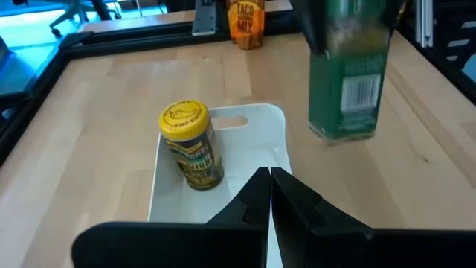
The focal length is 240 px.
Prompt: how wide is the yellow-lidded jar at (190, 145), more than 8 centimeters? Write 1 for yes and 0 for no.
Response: 0

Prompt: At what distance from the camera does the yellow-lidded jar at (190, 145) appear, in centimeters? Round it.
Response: I'd say 23 centimeters.

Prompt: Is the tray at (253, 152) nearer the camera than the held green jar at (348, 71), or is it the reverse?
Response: I'd say the held green jar.

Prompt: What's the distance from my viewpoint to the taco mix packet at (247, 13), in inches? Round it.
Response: Depth: 18 inches.

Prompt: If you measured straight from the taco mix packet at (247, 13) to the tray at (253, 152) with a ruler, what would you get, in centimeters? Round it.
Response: I get 28 centimeters.

